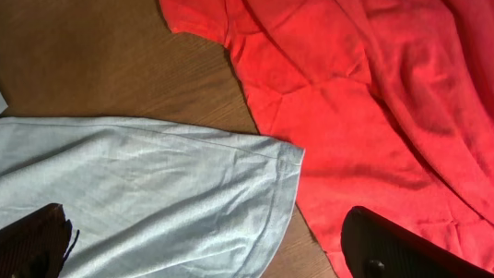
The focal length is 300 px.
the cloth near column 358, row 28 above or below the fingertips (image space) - Above.
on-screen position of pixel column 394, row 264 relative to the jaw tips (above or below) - Below.
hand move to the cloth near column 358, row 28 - Right: 0.145 m; up: 0.025 m; forward: 0.221 m.
